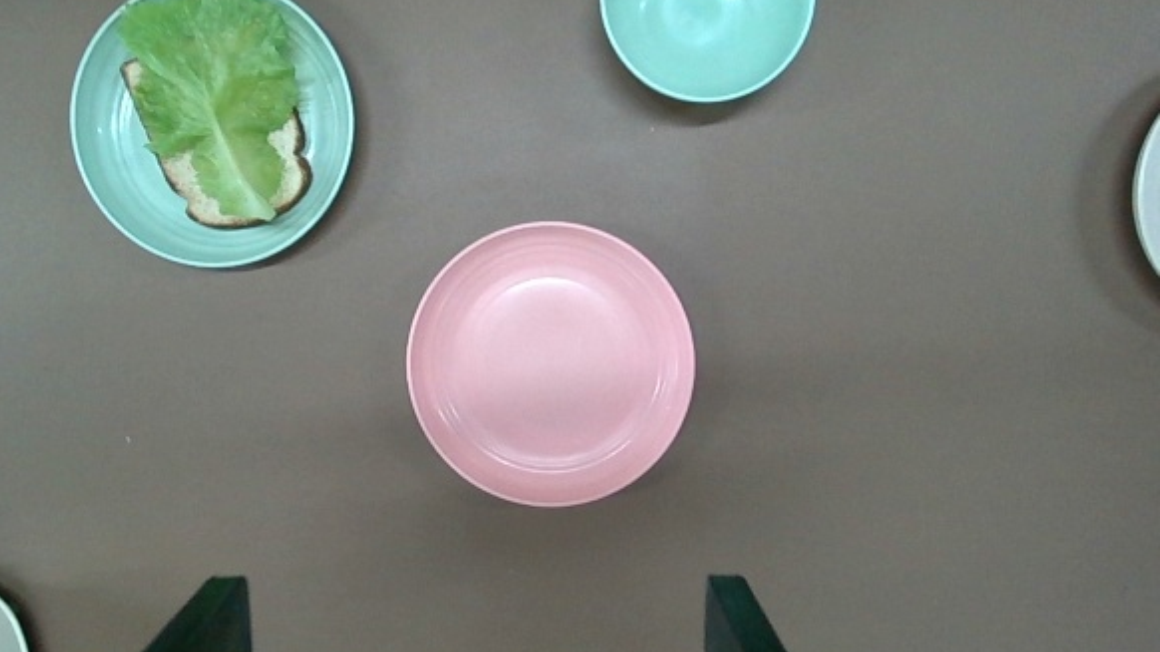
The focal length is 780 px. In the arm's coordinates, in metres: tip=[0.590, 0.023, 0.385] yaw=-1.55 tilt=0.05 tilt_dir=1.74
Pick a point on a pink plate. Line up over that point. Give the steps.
Pink plate: at (553, 363)
Going straight down, the gripper lands at: (541, 336)
Offset right in the image ~ 0.009 m
Offset up in the image ~ -0.020 m
Image right, in the arm's axes = (cos(yaw), sin(yaw)) = (cos(-1.55), sin(-1.55)) = (0.021, -1.000)
Image up, in the arm's axes = (-sin(yaw), cos(yaw)) = (1.000, 0.021)
Move = offset right * image right + offset up * image up = 0.009 * (0.021, -1.000) + (-0.020) * (1.000, 0.021) = (-0.020, -0.009) m
Goal = tip + move = (0.590, 0.023) + (-0.020, -0.009) = (0.570, 0.014) m
Length of the move = sqrt((-0.020)**2 + (-0.009)**2) = 0.022 m
Lined up before moving (within 0.02 m)? 0.022 >= 0.02, so no
